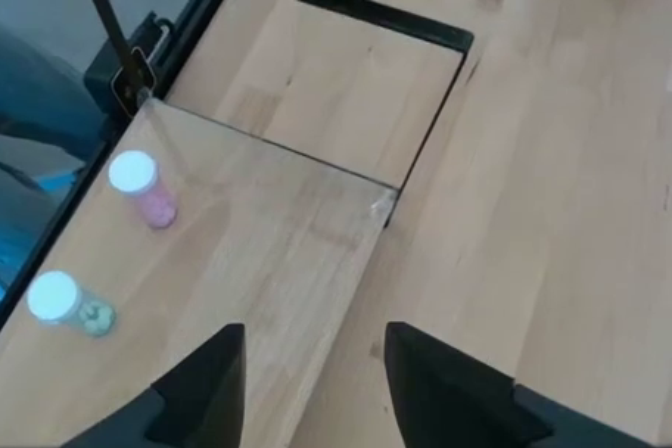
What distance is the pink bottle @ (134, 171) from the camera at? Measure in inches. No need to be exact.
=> 11 in.
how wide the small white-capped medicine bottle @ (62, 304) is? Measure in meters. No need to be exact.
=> 0.02 m.
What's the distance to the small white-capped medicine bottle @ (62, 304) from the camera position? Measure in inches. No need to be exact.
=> 10 in.
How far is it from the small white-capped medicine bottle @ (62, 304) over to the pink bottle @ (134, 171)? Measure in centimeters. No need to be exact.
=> 8 cm.
